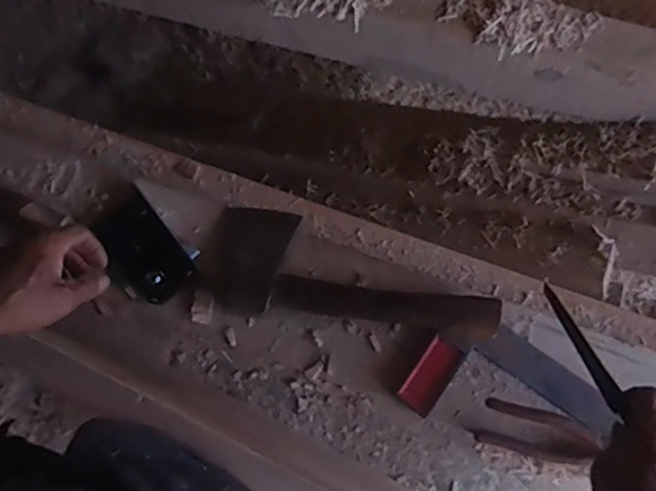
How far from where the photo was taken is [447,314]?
63.7cm

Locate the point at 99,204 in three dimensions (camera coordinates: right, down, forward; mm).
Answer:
(-250, -45, 692)

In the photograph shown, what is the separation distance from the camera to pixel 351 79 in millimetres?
1253

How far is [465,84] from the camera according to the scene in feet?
2.62

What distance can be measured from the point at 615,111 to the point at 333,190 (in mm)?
418

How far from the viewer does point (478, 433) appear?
629 millimetres

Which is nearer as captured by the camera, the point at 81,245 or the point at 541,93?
the point at 81,245

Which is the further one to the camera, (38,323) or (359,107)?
(359,107)

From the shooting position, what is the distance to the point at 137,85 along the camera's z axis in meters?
1.36

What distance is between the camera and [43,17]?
1415 millimetres

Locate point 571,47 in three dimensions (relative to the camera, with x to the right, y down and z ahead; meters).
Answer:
(0.266, -0.217, 0.702)

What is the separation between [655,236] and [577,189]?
0.11 m

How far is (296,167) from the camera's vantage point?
1041 millimetres

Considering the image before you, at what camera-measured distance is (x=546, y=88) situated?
2.511 feet

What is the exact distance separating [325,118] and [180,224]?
42.3 cm

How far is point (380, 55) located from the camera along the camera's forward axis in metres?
0.79

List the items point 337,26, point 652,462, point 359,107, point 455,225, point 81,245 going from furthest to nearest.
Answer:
point 359,107, point 455,225, point 337,26, point 81,245, point 652,462

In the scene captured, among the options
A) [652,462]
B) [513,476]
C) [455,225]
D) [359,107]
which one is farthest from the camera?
[513,476]

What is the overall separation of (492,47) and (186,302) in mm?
442

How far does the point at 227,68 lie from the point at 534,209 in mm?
728

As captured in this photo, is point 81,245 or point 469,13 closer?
point 81,245

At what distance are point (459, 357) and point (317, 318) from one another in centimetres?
15.0

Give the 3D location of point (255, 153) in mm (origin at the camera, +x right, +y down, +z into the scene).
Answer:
(-125, -158, 1092)
